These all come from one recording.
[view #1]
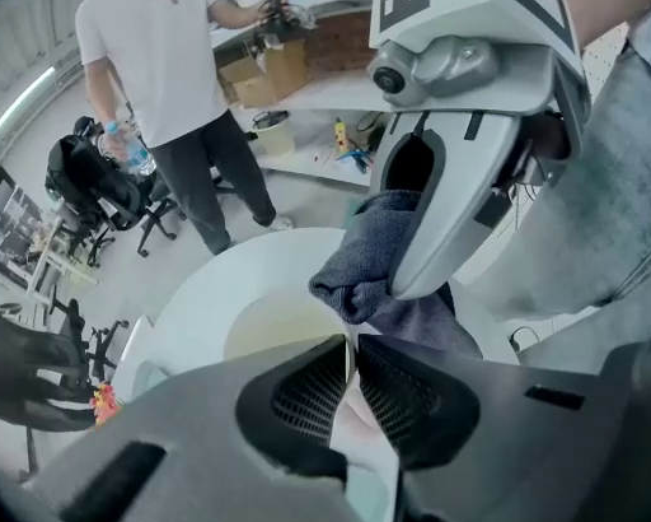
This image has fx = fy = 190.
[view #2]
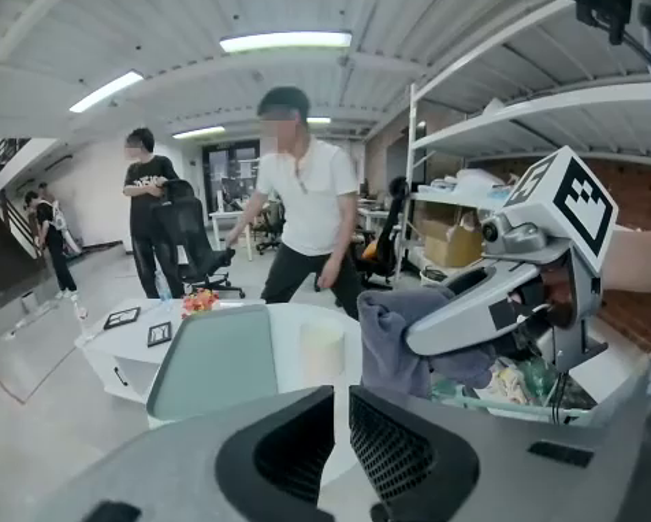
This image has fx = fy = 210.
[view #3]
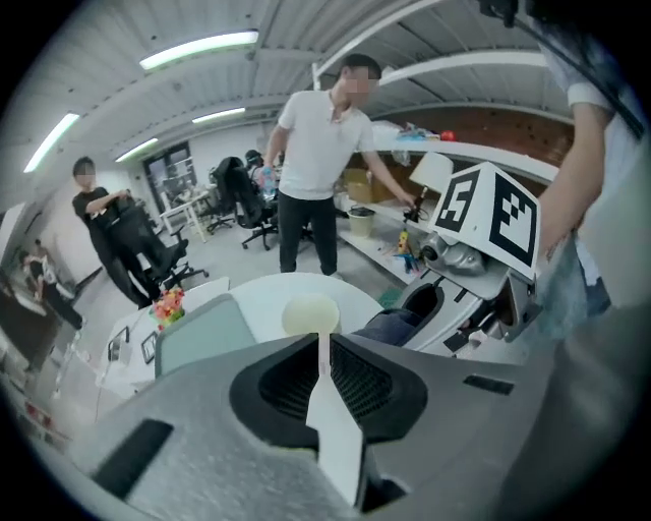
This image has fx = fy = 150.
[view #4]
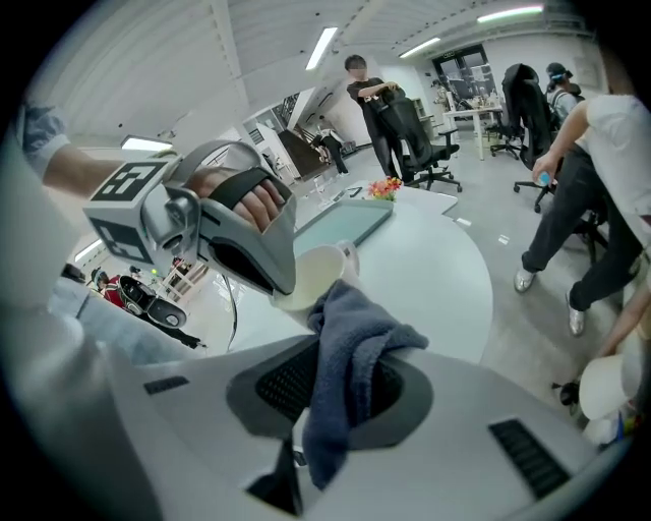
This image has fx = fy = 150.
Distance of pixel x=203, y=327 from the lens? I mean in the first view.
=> I'd estimate 22.1 centimetres.
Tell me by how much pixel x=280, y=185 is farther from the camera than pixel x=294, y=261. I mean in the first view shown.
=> By about 117.0 centimetres.
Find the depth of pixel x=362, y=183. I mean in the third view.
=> That's 101.9 centimetres.
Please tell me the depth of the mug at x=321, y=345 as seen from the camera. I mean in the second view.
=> 32.3 centimetres, roughly.
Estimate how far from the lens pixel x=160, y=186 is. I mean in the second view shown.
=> Roughly 131.4 centimetres.
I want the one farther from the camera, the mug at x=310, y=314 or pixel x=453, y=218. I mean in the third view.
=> My answer is the mug at x=310, y=314.
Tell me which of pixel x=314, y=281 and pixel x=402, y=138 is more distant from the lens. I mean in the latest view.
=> My answer is pixel x=402, y=138.
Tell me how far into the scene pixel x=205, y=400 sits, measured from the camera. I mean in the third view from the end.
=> Roughly 28.4 centimetres from the viewpoint.
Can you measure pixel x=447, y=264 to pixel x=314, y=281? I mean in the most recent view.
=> Best guess: 17.5 centimetres.
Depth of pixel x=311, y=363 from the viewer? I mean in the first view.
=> It's roughly 6.6 centimetres from the lens.
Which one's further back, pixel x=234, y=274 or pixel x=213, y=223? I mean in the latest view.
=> Pixel x=234, y=274 lies farther out.
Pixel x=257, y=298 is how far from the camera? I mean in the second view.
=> I'd estimate 203.2 centimetres.
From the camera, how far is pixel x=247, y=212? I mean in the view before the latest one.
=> It's about 157.6 centimetres away.
